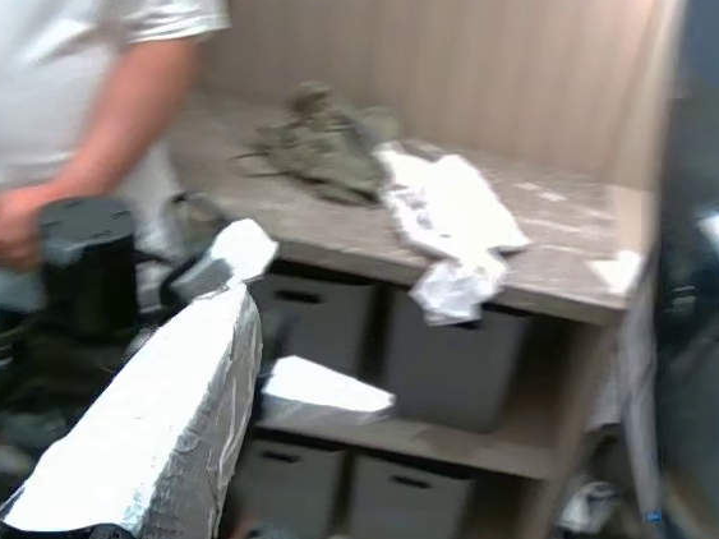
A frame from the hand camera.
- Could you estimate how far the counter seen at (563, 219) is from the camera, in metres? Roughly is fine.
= 1.4
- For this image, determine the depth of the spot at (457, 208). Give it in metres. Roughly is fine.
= 1.4
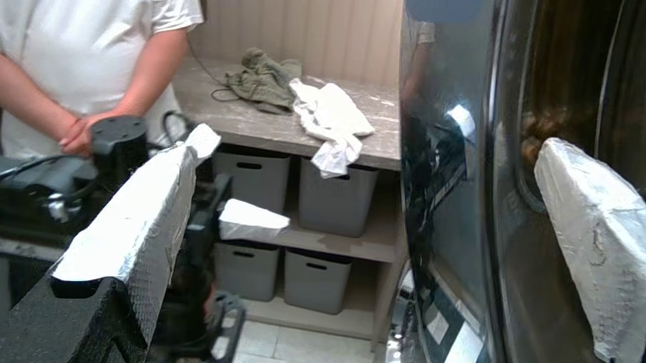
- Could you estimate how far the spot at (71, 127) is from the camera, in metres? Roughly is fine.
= 1.0
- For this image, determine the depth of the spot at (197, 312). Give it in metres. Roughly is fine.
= 0.6
